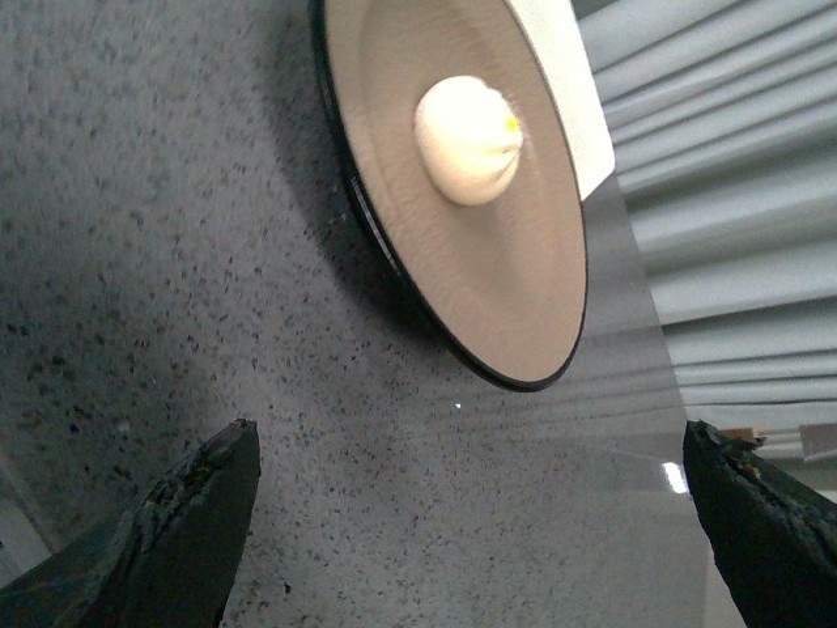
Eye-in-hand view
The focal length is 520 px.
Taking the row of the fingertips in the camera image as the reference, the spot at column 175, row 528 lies below it.
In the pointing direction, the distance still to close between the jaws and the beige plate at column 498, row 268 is 0.177 m.
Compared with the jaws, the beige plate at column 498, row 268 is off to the right.
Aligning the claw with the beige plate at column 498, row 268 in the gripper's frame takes 0.034 m right and 0.045 m down.
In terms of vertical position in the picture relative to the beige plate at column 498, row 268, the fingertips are further down.
